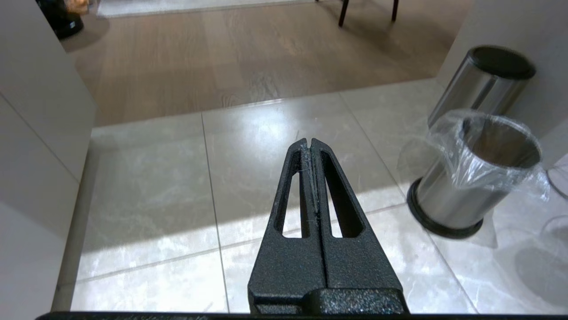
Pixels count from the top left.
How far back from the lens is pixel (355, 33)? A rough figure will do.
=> approx. 1781 mm
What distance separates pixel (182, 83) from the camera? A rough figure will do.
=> approx. 1381 mm
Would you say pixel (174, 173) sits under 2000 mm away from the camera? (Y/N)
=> Y
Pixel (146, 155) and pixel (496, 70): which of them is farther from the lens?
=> pixel (146, 155)
